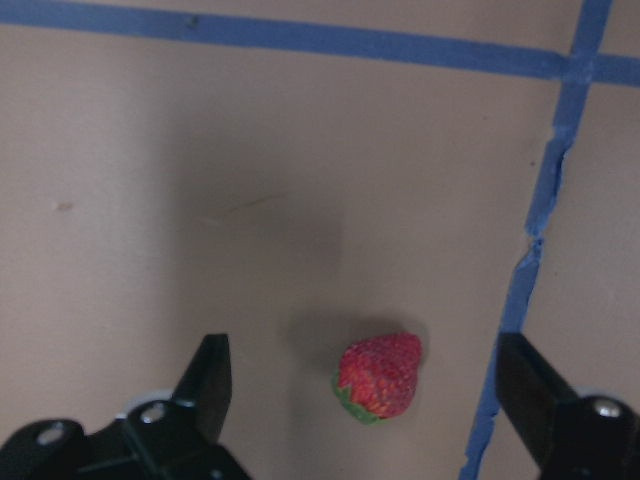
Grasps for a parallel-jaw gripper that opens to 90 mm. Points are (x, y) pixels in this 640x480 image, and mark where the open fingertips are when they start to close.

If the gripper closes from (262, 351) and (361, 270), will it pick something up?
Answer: No

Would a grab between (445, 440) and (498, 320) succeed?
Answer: No

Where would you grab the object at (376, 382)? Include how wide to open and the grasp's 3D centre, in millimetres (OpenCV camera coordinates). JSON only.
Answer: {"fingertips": [[308, 369], [446, 361]], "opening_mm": 57, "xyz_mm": [20, 53, 194]}

